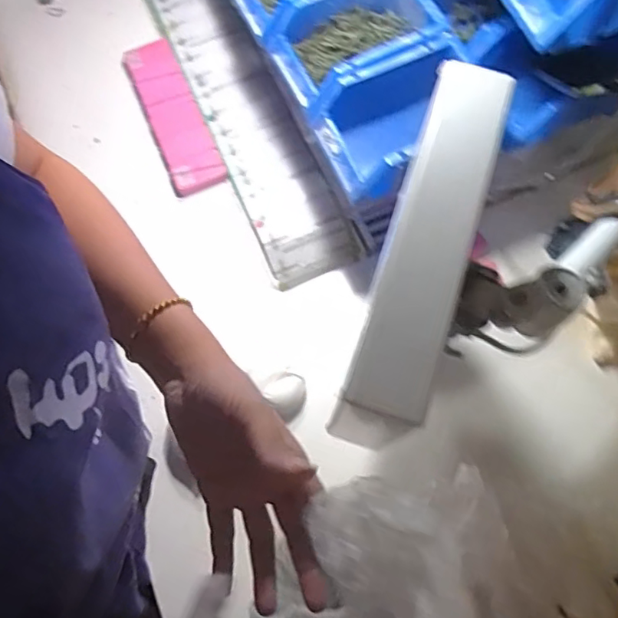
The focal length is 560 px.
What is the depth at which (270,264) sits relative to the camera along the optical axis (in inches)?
28.94

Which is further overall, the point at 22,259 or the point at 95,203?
the point at 95,203

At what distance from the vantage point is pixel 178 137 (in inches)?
31.10

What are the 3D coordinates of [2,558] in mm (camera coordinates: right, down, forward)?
(-141, 115, 256)

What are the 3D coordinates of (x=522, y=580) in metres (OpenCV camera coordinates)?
(0.185, 0.235, 0.483)

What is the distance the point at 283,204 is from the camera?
75.0 centimetres

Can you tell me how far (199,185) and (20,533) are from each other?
571mm

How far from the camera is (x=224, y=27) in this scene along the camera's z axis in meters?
0.882

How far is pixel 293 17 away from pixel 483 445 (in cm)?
54.9

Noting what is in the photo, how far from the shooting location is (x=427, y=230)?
0.556m

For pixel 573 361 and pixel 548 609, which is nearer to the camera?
pixel 548 609

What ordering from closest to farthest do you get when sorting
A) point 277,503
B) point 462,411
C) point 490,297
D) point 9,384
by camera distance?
1. point 9,384
2. point 277,503
3. point 490,297
4. point 462,411

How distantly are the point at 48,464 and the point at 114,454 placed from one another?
0.090 m

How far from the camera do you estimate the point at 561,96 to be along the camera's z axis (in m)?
0.580

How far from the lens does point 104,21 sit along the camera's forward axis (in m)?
0.881

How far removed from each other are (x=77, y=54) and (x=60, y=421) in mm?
781

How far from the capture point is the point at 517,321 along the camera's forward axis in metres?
0.413

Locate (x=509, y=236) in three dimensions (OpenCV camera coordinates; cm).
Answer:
(27.1, -9.8, 75.5)

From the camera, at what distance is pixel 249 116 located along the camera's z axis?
0.814 metres

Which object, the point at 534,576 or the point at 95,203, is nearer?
the point at 95,203

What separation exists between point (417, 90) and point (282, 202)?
22.1 centimetres

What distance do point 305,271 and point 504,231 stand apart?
0.274m

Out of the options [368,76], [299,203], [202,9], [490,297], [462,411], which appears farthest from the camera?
[202,9]
